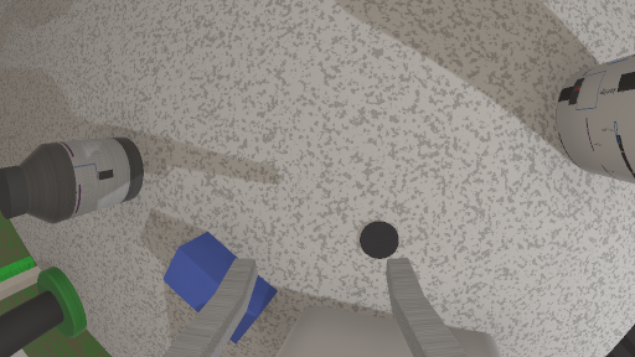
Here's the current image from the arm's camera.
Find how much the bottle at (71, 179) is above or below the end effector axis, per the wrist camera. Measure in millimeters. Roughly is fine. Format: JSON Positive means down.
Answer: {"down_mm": -28}
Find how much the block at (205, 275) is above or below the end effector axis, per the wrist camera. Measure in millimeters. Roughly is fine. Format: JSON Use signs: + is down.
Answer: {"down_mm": 39}
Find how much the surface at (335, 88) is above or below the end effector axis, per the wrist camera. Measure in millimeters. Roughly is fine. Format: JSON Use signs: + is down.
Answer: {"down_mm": -59}
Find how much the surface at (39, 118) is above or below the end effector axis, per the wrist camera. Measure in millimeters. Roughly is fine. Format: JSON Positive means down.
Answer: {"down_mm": -57}
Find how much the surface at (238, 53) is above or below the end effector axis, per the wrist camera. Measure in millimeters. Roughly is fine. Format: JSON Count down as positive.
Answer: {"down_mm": -82}
